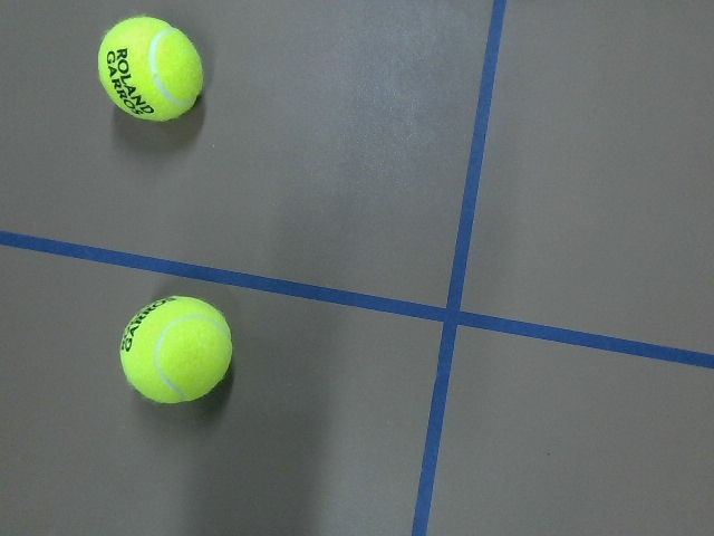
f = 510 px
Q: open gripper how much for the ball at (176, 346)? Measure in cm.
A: 6.6 centimeters
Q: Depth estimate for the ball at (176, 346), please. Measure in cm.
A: 30.9 centimeters
